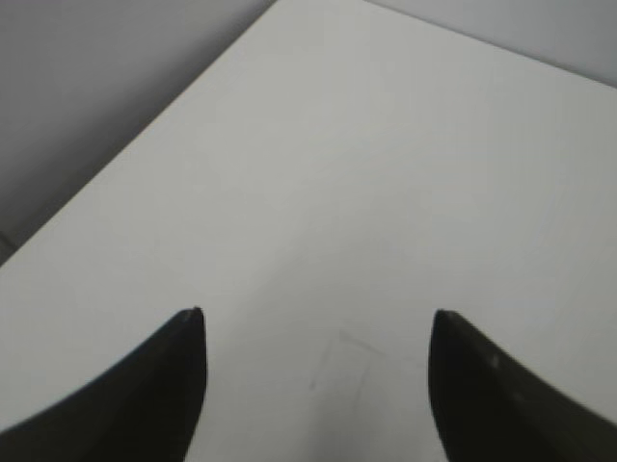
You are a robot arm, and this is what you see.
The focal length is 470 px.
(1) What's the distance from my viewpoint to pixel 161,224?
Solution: That's 33.9 cm.
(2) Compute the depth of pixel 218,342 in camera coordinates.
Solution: It's about 28.9 cm away.
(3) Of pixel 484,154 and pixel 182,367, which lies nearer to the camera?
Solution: That would be pixel 182,367.
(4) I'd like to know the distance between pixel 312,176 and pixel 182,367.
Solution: Just about 27.2 cm.
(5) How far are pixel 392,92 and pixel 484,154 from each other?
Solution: Approximately 9.8 cm.
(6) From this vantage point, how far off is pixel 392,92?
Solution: That's 41.6 cm.
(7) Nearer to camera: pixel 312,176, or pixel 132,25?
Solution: Pixel 312,176 is the nearer one.
